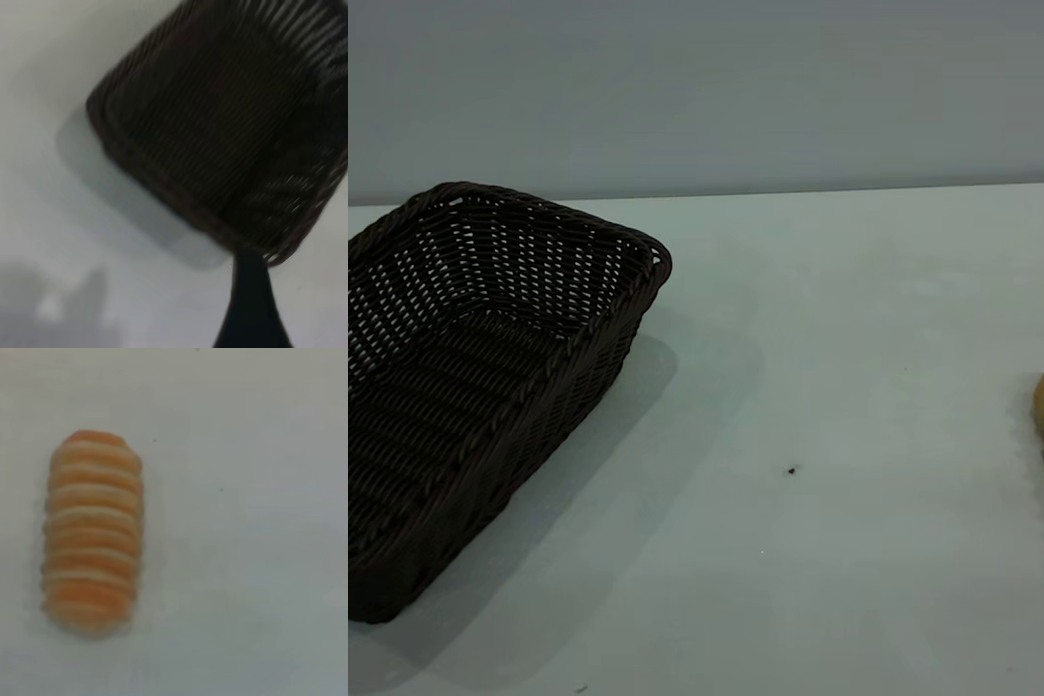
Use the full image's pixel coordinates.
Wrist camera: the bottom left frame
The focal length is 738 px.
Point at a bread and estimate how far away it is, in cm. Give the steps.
Position in the image: (91, 529)
Edge pixels: (87, 636), (97, 431)
Apparent size = √((97 − 87)² + (636 − 431)²) = 205 px
Physical size ≈ 13.5 cm
Distance = focal length × physical size / apparent size = 738 × 13.5 / 205 = 48.6 cm
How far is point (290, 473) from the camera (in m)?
0.525
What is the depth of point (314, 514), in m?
0.509
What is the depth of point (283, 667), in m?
0.459
